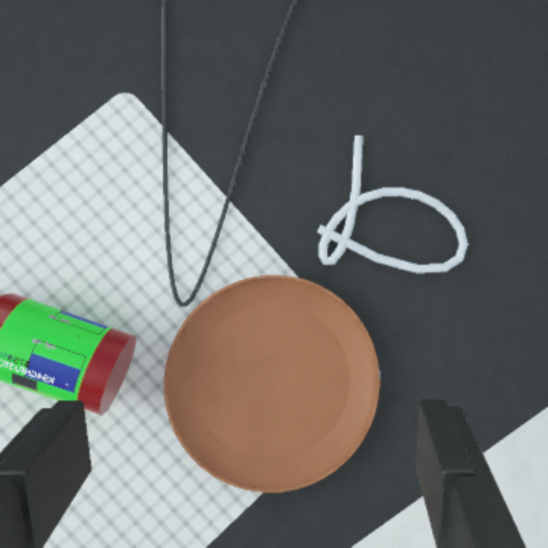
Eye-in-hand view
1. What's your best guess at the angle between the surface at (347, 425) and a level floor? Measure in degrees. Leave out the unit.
22
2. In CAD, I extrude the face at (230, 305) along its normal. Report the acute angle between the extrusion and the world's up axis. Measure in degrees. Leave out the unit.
21
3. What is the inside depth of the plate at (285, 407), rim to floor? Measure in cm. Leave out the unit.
1.1
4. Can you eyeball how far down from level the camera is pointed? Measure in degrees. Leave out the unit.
85
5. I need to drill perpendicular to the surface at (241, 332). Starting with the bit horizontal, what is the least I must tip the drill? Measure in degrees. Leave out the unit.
90
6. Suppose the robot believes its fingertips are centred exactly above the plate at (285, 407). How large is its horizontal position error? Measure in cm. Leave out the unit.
1.7
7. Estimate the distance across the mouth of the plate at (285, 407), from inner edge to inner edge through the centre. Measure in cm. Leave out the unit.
14.8
